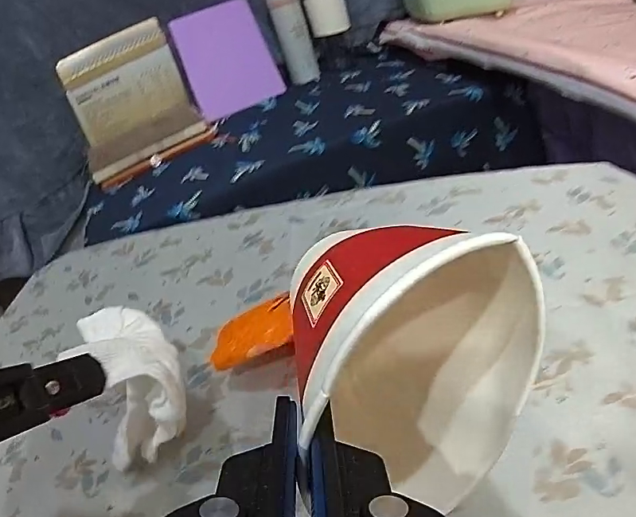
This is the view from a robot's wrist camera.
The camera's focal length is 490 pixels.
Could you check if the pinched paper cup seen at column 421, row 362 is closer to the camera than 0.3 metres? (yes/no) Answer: Yes
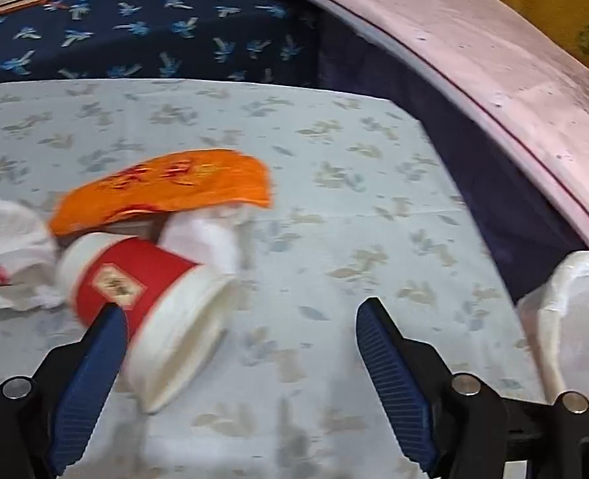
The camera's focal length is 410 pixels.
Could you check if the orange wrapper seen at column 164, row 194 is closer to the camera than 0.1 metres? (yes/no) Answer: No
